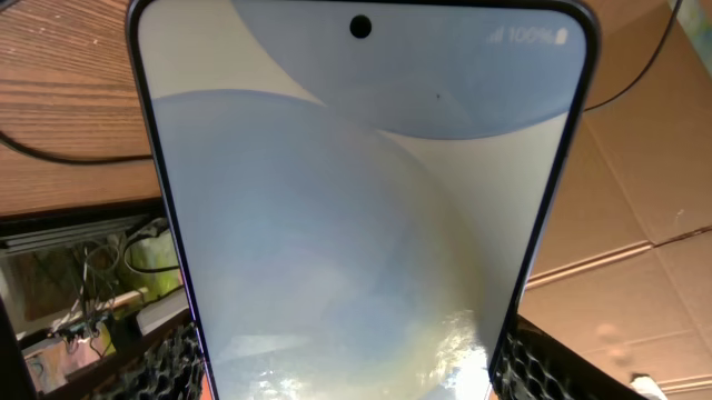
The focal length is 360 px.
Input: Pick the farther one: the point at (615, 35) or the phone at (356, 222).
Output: point at (615, 35)
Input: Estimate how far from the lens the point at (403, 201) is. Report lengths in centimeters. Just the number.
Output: 7.0
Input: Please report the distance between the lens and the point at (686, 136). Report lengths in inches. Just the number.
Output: 28.1
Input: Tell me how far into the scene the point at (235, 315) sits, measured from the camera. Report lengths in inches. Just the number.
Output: 3.3
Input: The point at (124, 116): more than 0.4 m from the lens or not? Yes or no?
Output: No
